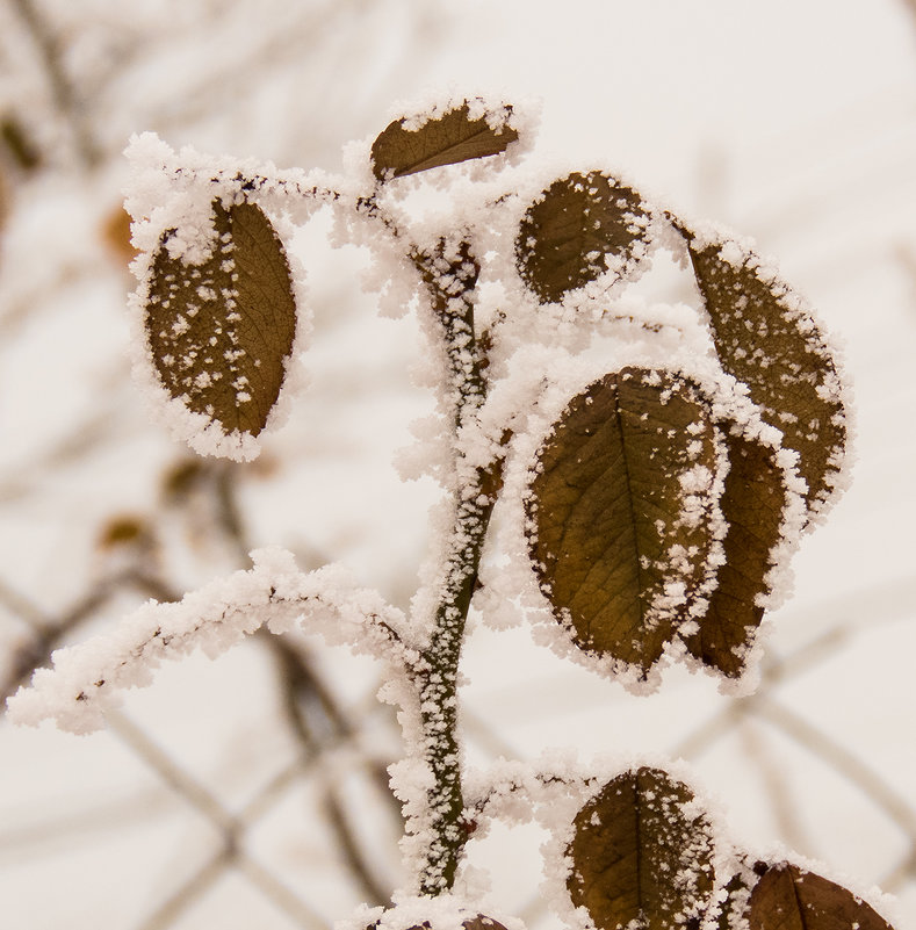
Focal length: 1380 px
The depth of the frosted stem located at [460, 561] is 0.143 m.
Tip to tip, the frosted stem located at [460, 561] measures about 0.067 m.
